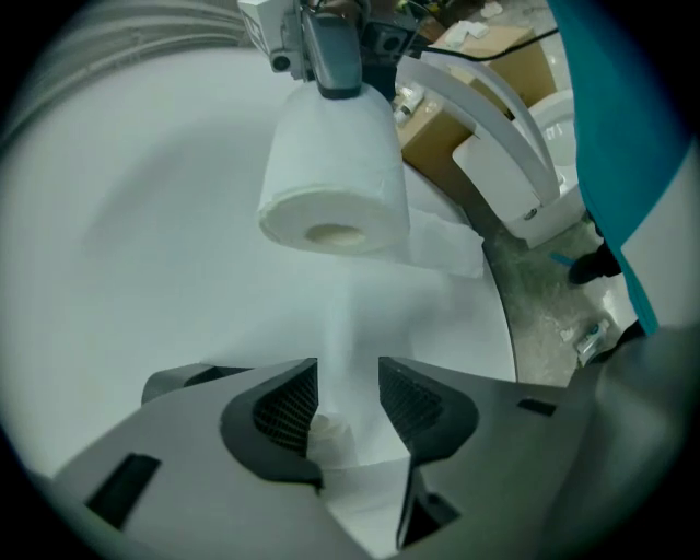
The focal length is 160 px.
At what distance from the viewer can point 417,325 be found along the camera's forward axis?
0.869 feet

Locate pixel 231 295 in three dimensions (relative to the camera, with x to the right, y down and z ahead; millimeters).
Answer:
(-123, 16, 149)

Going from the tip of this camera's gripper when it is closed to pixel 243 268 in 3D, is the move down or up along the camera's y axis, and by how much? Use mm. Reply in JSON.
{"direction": "up", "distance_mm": 67}

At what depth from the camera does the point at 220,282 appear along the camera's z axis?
0.15 m

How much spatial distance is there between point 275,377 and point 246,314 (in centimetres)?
11.0

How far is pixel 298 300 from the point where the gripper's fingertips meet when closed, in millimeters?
115

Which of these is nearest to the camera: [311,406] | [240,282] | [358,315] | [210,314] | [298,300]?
[311,406]

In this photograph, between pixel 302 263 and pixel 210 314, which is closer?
pixel 210 314

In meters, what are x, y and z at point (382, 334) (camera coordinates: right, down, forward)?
(0.048, 0.082, 0.241)

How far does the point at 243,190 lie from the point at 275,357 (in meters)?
0.23

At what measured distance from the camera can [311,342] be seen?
0.18 meters

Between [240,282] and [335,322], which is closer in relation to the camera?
[240,282]

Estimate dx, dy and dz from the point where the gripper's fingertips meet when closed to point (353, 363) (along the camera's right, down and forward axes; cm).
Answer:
(-0.3, 5.7, 9.5)

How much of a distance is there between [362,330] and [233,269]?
0.18m

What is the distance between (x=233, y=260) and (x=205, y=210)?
7.9 cm

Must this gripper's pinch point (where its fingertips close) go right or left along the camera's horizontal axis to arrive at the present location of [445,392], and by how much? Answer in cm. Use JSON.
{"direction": "right", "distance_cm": 2.8}

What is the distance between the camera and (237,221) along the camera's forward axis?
18.0cm

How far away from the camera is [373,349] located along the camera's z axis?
229mm

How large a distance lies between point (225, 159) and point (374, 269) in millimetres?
307

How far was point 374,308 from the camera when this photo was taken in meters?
0.25

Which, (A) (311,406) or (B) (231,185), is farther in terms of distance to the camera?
(B) (231,185)

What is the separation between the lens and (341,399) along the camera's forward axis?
17.4 centimetres

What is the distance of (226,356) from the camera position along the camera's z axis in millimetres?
126

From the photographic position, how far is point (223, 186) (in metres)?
0.18

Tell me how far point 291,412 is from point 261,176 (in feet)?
1.01

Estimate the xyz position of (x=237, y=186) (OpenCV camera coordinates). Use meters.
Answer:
(-0.162, -0.136, 0.193)

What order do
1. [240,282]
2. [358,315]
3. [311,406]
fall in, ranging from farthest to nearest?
[358,315] → [240,282] → [311,406]
